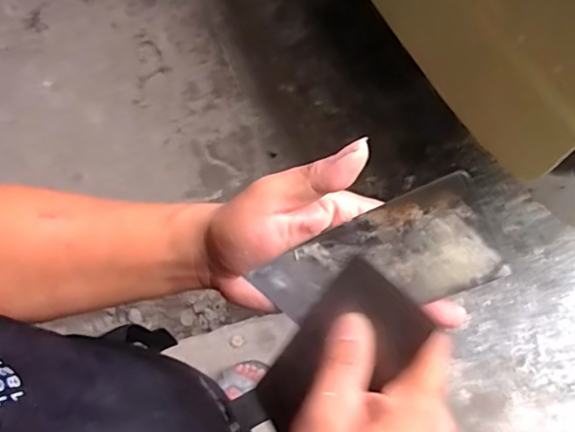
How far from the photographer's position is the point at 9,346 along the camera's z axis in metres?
0.271

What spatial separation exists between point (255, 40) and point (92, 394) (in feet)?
4.879

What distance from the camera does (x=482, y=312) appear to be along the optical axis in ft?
4.447

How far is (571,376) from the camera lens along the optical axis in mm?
1324

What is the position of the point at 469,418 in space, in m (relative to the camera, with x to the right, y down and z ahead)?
(0.425, 0.474, 1.245)

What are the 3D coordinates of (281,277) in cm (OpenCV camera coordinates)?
(-0.4, 3.7, 31.9)

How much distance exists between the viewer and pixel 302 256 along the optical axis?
31.3cm

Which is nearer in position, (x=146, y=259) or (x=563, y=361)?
(x=146, y=259)

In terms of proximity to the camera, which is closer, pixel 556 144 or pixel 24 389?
pixel 24 389

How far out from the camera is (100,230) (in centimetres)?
33.0

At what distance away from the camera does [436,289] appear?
1.038ft

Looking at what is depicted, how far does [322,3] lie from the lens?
158.8 cm

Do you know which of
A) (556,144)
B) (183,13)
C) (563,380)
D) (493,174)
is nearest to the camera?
(556,144)

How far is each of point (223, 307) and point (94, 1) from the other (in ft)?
3.508

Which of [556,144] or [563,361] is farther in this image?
[563,361]

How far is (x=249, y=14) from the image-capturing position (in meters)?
1.667

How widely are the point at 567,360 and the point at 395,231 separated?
1273 millimetres

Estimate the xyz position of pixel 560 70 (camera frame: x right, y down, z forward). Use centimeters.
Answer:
(40.7, -21.7, 79.5)

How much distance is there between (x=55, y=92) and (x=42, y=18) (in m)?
0.313

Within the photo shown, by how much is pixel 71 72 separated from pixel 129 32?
10.11 inches

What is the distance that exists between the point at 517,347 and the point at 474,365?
128mm

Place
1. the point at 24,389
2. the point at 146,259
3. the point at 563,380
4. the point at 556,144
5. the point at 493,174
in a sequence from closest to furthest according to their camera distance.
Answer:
the point at 24,389 < the point at 146,259 < the point at 556,144 < the point at 563,380 < the point at 493,174

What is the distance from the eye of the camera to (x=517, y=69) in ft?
2.870
